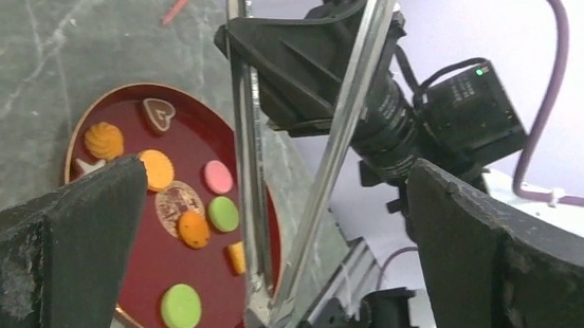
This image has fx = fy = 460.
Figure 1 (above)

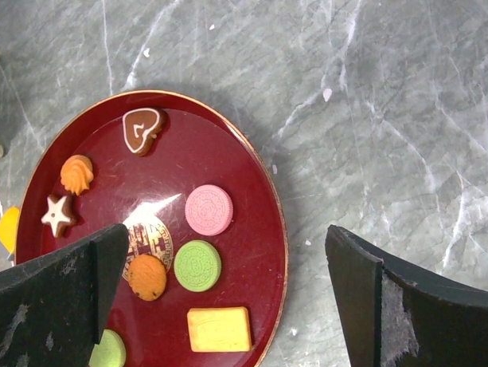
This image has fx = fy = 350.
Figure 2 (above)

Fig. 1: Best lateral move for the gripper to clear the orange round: right.
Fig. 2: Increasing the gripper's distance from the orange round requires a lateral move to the right.
